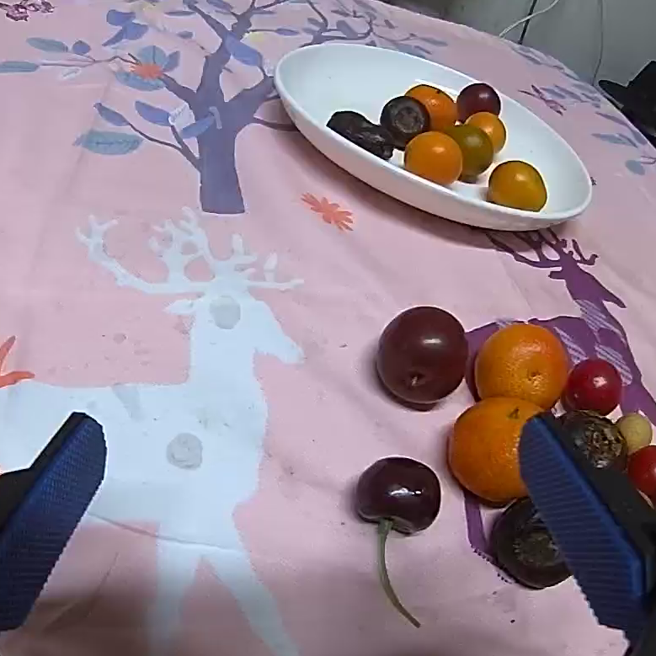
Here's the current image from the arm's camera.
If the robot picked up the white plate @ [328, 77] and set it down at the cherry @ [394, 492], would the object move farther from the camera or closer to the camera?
Closer.
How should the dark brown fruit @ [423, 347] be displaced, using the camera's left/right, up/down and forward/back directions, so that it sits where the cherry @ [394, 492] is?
0.016 meters left, 0.043 meters down and 0.038 meters back.
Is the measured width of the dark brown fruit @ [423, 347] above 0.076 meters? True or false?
False.
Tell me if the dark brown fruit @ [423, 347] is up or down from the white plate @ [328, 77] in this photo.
Down.
